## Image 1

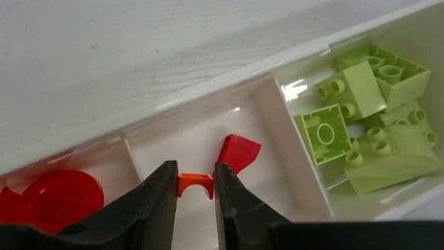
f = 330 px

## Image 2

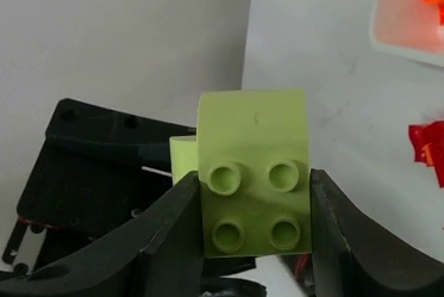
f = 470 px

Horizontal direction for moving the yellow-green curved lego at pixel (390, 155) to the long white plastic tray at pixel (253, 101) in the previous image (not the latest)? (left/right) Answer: left
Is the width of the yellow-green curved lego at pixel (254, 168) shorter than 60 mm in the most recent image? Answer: yes
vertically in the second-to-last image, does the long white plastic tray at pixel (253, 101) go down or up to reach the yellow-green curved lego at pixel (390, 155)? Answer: down
